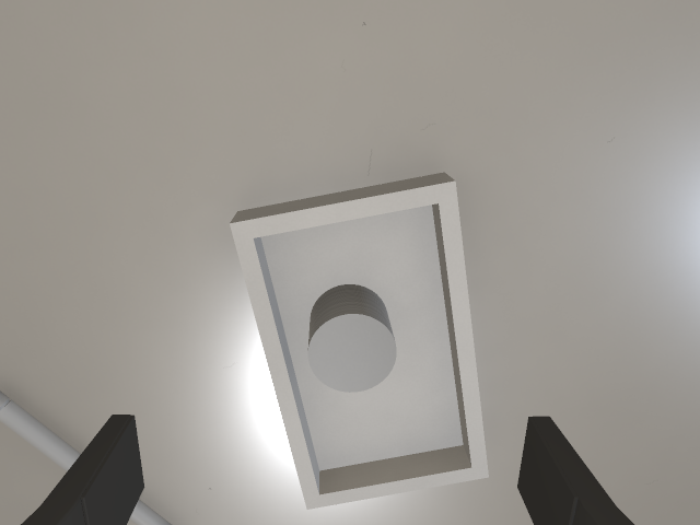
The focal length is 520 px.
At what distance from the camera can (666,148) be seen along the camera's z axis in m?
0.17

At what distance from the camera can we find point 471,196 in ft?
0.57

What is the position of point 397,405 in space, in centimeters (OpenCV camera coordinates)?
(1.8, 5.5, 19.7)

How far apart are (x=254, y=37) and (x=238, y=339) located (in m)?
0.10

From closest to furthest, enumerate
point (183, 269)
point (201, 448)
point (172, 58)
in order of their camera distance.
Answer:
point (172, 58)
point (183, 269)
point (201, 448)

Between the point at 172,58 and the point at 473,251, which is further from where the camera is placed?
the point at 473,251

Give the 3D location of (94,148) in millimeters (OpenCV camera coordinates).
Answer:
(-81, -36, 163)

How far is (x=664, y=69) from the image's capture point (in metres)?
0.16

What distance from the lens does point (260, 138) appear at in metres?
0.17

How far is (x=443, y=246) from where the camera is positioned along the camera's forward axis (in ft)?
0.54

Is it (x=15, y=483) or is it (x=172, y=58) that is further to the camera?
(x=15, y=483)

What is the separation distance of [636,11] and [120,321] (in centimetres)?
19.6

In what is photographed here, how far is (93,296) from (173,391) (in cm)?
4.5

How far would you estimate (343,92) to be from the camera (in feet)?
0.53

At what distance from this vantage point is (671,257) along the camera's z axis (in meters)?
0.18

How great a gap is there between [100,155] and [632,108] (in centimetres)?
17.2

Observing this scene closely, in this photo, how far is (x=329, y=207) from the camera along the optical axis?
15.7 cm
